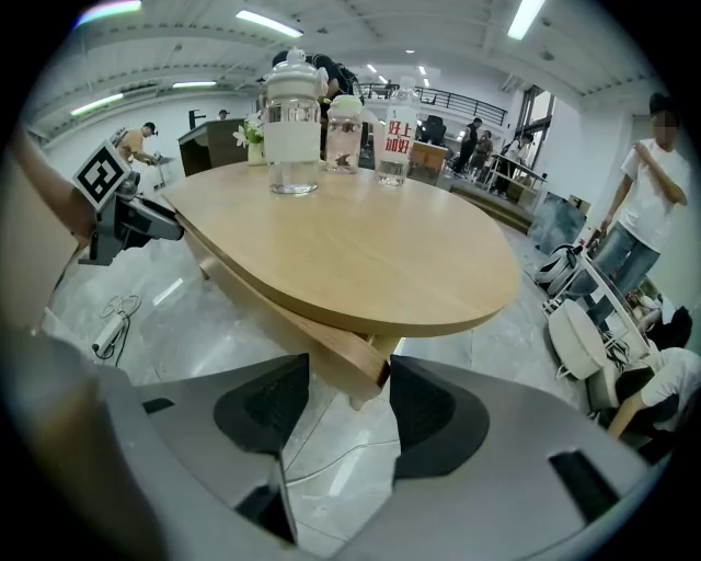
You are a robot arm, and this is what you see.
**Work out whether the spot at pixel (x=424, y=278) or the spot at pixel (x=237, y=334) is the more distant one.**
The spot at pixel (x=237, y=334).

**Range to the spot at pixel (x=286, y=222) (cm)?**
14.6 cm.

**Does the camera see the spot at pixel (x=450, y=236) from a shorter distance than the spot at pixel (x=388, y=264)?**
No.

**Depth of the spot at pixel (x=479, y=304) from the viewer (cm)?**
9.4 cm.

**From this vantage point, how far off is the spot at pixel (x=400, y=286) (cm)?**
9.9 cm.

